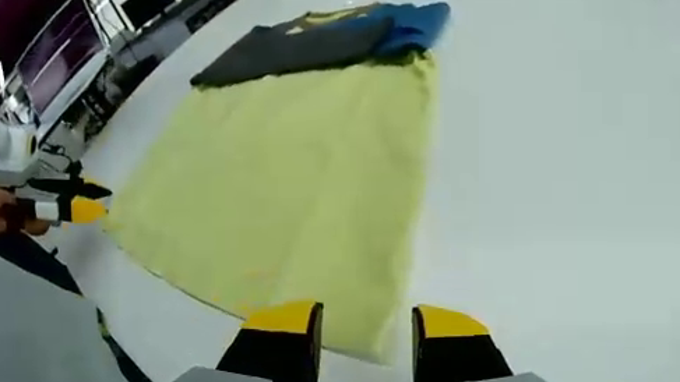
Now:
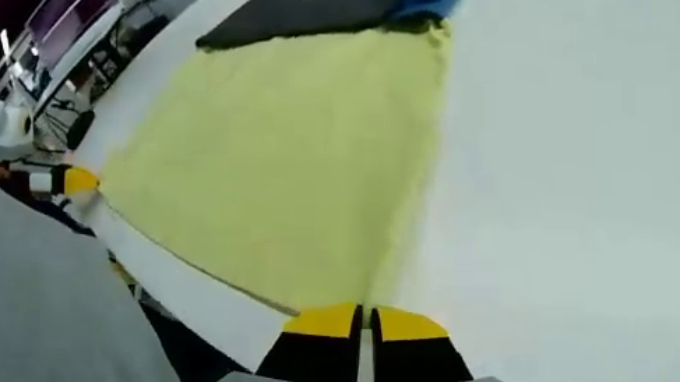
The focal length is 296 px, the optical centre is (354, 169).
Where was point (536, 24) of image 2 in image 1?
[526, 56]
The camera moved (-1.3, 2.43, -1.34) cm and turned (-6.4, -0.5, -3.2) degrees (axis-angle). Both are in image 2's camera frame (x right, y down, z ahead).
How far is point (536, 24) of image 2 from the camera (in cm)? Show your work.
In image 1: (526, 56)
Lens distortion: too large to triangulate
Depth ~ 23.5 cm
